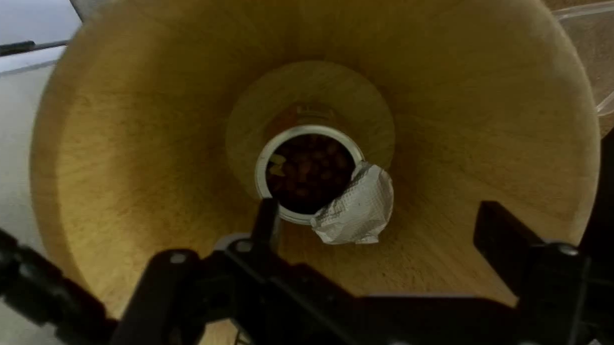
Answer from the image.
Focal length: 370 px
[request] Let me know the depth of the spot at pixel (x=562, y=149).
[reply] 8 inches
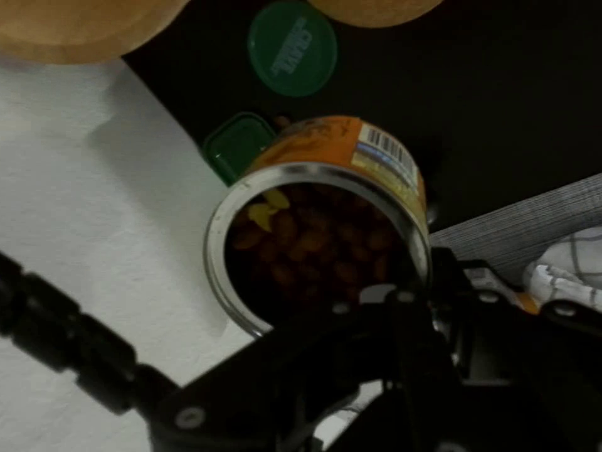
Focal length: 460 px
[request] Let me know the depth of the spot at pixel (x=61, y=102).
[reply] 16 inches
